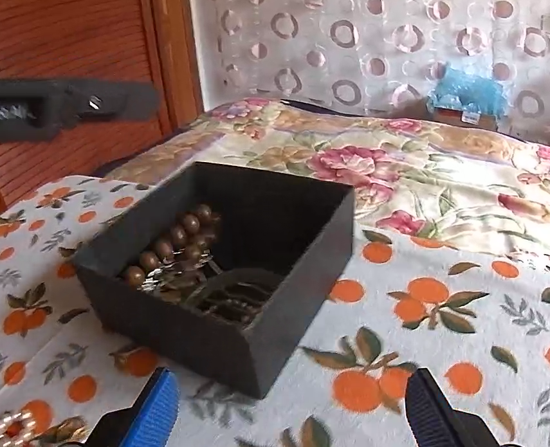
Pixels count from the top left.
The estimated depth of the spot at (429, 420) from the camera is eighty-six millimetres.
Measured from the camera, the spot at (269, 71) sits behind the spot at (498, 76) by five hundred five millimetres.
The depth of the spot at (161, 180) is nine hundred sixty-seven millimetres.
